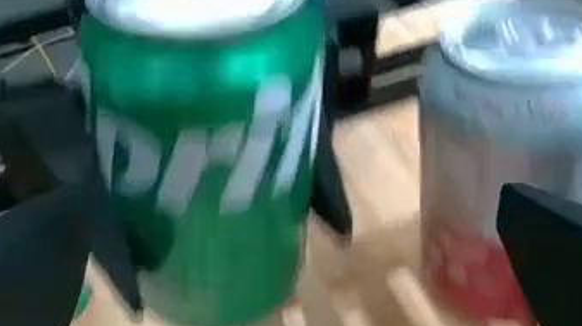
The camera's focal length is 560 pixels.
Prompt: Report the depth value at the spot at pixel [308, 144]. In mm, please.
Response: The z-distance from the camera to the spot at pixel [308, 144] is 149 mm.

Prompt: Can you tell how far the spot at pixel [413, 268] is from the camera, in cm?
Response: The camera sees the spot at pixel [413, 268] at a depth of 27.5 cm.

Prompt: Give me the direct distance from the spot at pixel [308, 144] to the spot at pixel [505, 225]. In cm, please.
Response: The straight-line distance between the spot at pixel [308, 144] and the spot at pixel [505, 225] is 5.6 cm.

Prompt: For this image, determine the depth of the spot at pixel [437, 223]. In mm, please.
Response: In this image, the depth of the spot at pixel [437, 223] is roughly 225 mm.

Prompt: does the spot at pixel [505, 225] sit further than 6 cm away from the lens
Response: Yep.

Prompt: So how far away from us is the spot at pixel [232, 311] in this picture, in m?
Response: Seen from the camera, the spot at pixel [232, 311] lies at a depth of 0.167 m.

